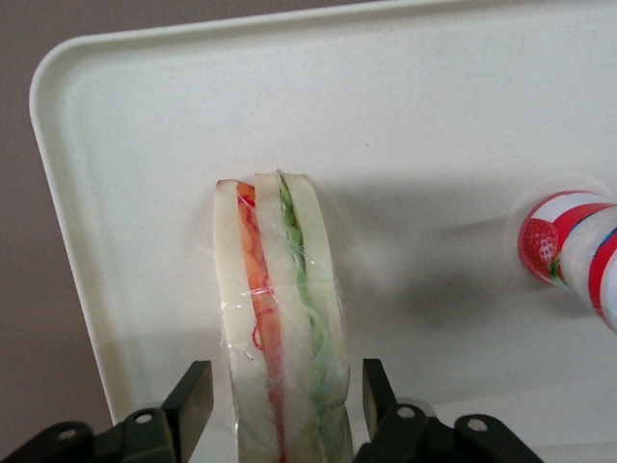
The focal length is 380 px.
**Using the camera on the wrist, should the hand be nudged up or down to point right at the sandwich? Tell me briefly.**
Should be up.

